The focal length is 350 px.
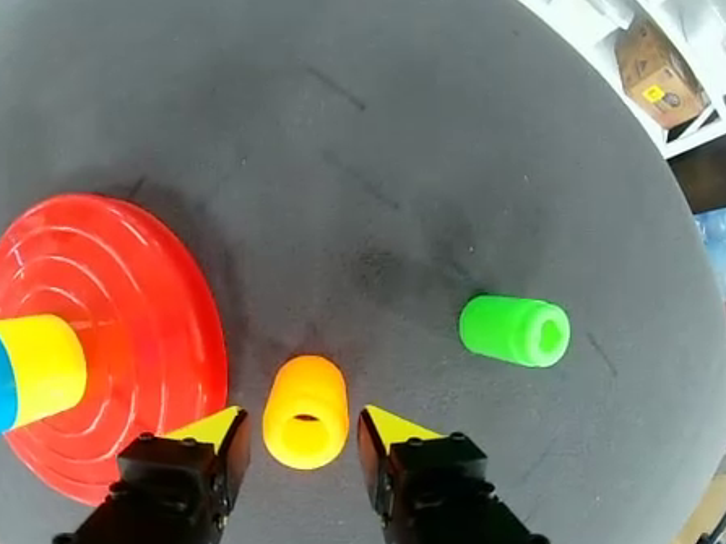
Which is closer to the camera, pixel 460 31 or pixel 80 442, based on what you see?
pixel 80 442

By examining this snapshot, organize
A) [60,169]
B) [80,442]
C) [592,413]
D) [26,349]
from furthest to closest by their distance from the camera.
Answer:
[592,413], [60,169], [80,442], [26,349]

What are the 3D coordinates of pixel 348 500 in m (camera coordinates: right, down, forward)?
(-0.004, 0.114, 0.145)

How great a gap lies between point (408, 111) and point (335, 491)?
19.2cm

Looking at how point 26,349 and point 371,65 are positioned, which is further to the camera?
point 371,65

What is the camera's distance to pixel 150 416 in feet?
0.38

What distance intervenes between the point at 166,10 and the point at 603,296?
1.065 feet

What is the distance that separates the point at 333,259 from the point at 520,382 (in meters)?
0.11

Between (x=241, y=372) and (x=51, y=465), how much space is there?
130 mm

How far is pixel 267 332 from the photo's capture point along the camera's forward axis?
5.72 inches

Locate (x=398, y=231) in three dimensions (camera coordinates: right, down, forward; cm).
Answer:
(1.6, -1.8, 15.5)

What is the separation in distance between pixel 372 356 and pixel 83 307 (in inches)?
5.22

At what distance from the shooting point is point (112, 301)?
0.379 feet

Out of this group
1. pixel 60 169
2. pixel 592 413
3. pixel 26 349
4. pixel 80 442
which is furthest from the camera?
pixel 592 413

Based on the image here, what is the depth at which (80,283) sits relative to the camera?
113 mm

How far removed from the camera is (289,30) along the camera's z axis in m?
0.16

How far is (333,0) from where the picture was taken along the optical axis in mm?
160

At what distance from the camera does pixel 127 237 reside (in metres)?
0.12

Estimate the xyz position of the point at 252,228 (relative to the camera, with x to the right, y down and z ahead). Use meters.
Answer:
(-0.049, -0.020, 0.147)

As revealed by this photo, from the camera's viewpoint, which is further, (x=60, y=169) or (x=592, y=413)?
(x=592, y=413)

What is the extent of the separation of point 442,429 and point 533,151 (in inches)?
6.05

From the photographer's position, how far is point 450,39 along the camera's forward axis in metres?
0.17

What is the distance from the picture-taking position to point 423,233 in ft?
0.51
